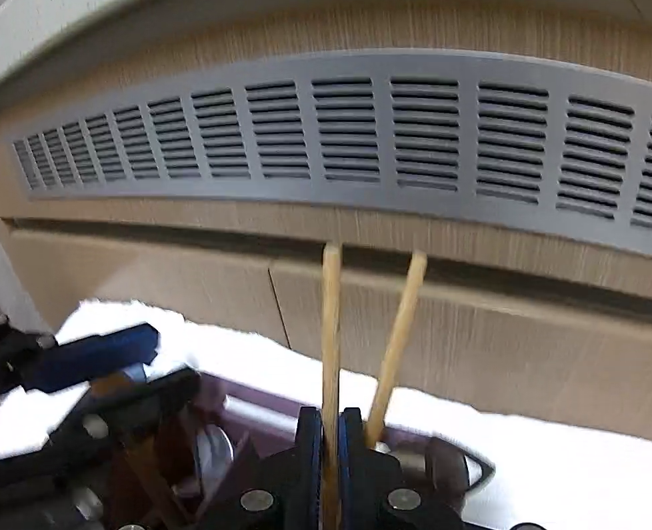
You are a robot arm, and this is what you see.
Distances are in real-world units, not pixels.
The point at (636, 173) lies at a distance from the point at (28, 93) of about 419 millimetres.
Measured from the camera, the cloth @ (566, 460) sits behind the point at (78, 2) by 46 millimetres.
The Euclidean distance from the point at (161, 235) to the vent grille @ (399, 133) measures 219 millimetres.
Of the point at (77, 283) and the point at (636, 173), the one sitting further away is the point at (77, 283).
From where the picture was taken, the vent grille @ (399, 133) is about 179 millimetres away.
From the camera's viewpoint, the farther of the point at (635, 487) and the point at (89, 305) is the point at (89, 305).
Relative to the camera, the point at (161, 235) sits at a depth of 317 millimetres.
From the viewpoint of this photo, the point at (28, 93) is 262 millimetres away.
